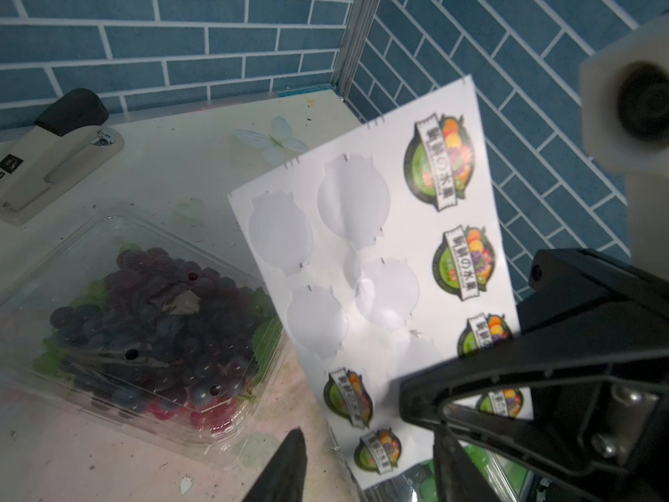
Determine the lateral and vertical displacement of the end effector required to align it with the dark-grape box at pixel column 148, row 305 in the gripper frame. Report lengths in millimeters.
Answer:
left by 179, down by 40
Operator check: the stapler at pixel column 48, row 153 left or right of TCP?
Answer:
left
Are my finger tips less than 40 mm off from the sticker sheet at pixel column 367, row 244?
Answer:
Nope.
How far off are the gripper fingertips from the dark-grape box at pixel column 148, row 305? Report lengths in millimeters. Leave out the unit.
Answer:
226
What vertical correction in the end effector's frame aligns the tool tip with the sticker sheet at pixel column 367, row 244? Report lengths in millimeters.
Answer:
up by 54
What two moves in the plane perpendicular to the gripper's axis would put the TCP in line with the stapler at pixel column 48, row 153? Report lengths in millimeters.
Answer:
left by 326, up by 59
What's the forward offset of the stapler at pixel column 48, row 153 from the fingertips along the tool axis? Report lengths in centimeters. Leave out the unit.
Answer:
24.7
